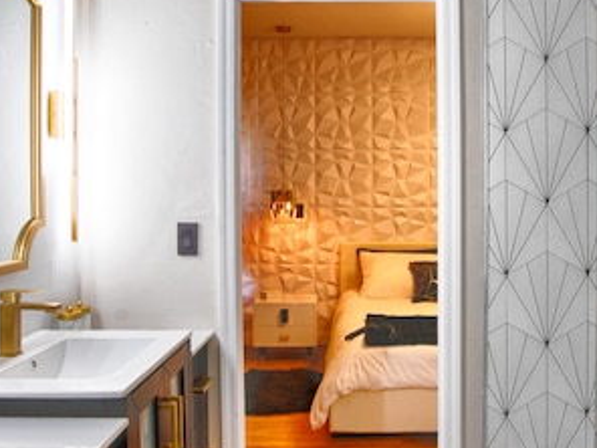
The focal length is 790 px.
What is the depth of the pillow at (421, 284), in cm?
529.3
